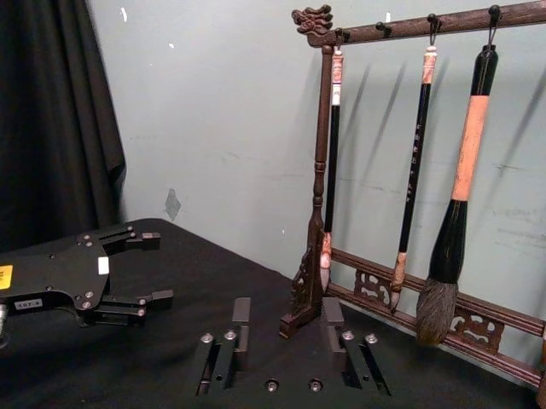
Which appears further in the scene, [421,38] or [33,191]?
[33,191]

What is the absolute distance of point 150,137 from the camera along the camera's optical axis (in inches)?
30.09

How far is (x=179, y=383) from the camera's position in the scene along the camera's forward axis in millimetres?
336

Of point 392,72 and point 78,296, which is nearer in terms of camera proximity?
point 78,296

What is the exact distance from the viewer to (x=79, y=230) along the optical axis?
2.986 ft

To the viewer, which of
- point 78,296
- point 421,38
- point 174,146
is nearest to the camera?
point 78,296

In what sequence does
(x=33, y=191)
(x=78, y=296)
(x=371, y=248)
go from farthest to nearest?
(x=33, y=191) → (x=371, y=248) → (x=78, y=296)

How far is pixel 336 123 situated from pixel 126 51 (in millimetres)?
637

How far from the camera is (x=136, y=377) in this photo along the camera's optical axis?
0.342 m

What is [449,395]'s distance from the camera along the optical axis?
322 mm

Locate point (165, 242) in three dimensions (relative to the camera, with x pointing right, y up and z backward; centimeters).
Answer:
(-21.0, -7.6, -67.1)

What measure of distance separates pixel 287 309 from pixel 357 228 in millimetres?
144

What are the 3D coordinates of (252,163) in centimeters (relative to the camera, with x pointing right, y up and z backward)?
(-2.9, 6.8, -54.6)

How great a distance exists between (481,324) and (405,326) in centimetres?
6.9

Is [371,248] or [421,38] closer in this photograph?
[421,38]

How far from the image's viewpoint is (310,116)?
44.9cm

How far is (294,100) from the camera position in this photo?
460 millimetres

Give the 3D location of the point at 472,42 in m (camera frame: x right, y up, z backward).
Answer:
(0.183, 0.148, -0.302)

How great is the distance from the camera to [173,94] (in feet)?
2.168

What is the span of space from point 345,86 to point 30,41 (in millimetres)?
798

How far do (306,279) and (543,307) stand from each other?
23.0cm

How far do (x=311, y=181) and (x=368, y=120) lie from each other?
4.70 inches

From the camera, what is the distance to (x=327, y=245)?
0.371 meters
